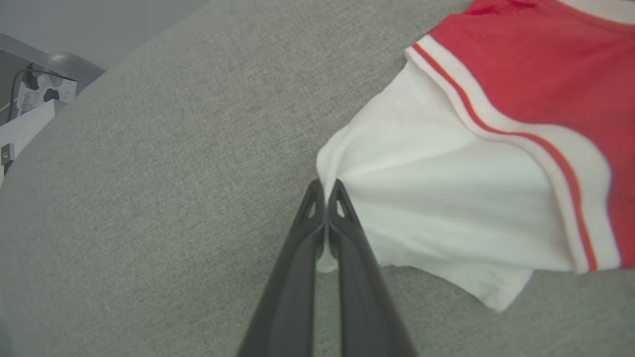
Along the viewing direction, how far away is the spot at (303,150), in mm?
136mm
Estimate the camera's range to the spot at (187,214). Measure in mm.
144mm
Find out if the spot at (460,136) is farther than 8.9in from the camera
no
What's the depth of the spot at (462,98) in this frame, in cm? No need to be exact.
12cm
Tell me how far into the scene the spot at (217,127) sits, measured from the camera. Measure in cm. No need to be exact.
15cm
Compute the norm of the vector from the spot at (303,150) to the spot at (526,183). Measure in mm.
106mm
